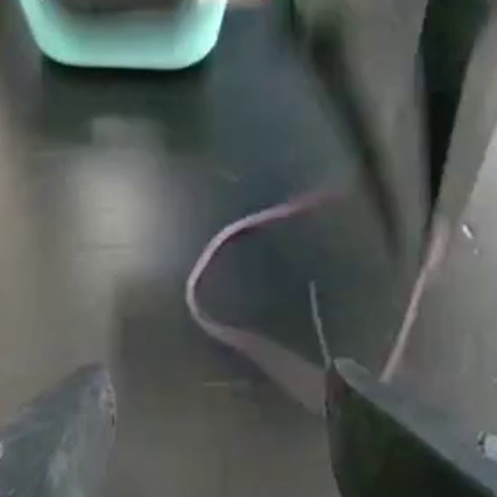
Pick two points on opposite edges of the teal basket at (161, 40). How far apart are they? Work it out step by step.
Physical size: about 8.7 cm
Edges: (27, 22), (221, 22)
Size in pixels = 221 - 27 = 194 px
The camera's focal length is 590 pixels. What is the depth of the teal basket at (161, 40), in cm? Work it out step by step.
Distance from the camera = focal length * physical size / size in pixels = 590 * 8.7 / 194 = 26.5 cm
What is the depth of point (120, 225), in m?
0.233
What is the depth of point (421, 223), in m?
0.151
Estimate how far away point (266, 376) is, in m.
0.201
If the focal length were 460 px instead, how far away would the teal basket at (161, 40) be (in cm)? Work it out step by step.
Distance from the camera = focal length * physical size / size in pixels = 460 * 8.7 / 194 = 20.6 cm
